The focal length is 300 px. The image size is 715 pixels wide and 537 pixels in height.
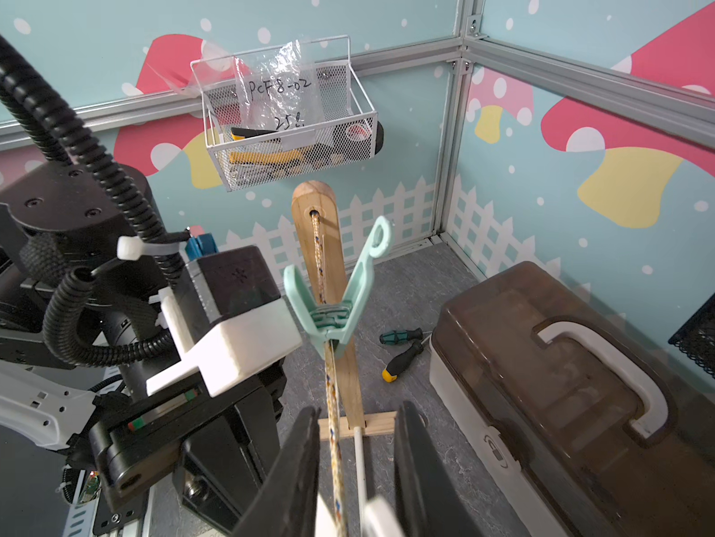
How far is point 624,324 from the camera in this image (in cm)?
46.1

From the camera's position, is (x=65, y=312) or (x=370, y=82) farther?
(x=370, y=82)

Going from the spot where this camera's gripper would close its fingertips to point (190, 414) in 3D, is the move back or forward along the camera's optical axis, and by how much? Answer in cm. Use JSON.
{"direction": "forward", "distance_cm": 5.3}

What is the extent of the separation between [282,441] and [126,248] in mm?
490

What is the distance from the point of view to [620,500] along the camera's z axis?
0.271m

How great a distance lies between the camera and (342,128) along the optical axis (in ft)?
1.451

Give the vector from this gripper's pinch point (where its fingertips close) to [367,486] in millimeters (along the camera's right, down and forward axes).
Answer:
(16, 262, 371)

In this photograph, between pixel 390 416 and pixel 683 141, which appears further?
pixel 390 416

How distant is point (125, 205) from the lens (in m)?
0.116

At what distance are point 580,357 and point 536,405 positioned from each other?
0.273 ft

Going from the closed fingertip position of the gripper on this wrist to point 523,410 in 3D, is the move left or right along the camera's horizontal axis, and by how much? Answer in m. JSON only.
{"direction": "right", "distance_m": 0.179}

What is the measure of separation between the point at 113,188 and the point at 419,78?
0.619 metres

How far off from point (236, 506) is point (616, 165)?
54.0 centimetres

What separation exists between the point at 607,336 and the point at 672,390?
0.225 feet

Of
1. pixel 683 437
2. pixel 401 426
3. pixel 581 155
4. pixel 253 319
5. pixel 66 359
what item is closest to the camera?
pixel 401 426

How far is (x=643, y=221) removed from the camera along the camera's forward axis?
398 millimetres

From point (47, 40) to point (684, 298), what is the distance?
880mm

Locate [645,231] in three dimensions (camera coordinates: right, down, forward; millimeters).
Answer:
(379, -46, 401)

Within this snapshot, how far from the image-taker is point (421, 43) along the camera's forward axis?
1.789 ft

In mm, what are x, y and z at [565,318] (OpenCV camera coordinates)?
(264, 58, 387)

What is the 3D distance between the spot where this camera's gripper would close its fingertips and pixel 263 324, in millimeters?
50

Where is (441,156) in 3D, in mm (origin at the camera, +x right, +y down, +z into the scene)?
(204, -255, 727)

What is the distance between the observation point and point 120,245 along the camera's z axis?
4.59 inches

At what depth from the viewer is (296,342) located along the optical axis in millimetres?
124

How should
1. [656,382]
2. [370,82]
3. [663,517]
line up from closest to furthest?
1. [663,517]
2. [656,382]
3. [370,82]

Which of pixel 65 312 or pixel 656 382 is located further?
pixel 656 382

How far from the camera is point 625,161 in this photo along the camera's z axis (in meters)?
0.398
